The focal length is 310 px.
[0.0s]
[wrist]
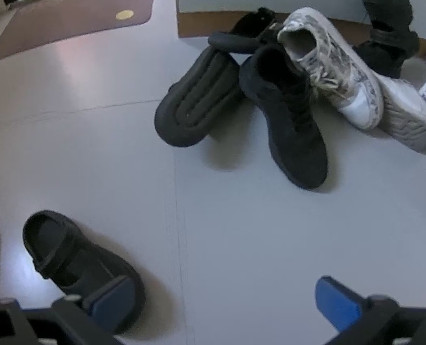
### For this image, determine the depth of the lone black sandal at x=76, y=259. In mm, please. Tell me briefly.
Depth: 395 mm.

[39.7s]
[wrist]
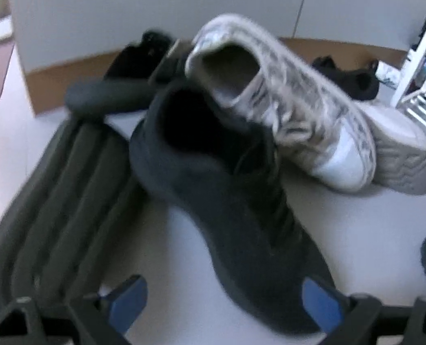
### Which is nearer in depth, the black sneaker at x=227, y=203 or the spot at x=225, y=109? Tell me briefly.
Should be the black sneaker at x=227, y=203.

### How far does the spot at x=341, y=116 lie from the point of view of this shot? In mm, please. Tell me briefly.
Depth: 346 mm.

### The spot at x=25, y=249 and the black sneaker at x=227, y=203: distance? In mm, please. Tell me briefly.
Looks like 164 mm.

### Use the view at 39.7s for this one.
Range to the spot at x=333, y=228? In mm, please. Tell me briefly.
Roughly 371 mm from the viewpoint.

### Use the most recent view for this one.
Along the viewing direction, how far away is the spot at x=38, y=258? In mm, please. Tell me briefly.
Looks like 194 mm.

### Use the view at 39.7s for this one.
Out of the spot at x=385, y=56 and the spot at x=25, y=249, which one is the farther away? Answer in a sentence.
I think the spot at x=385, y=56.

